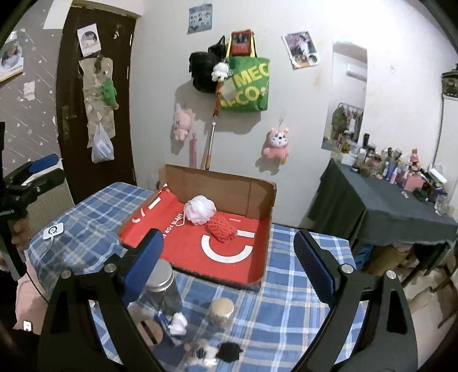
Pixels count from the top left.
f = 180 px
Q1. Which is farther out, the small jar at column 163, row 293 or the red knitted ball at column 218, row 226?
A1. The red knitted ball, by depth.

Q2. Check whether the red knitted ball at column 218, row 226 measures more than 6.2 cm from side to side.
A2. Yes.

